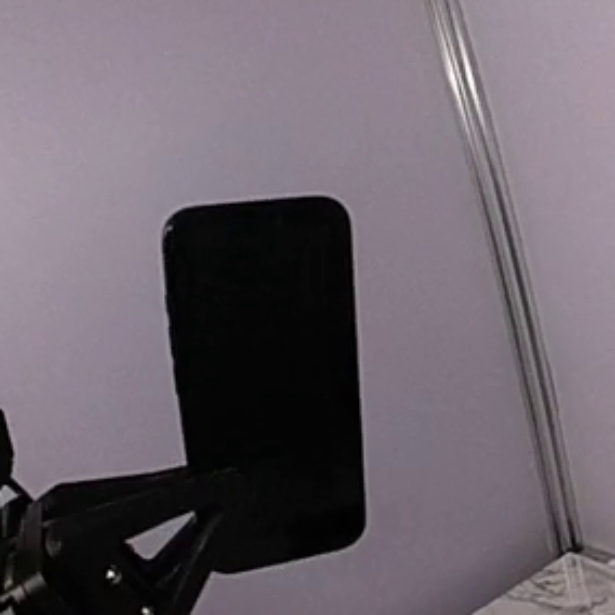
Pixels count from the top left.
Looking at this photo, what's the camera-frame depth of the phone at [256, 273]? Maybe 10.5 inches.
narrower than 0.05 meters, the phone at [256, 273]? Nope
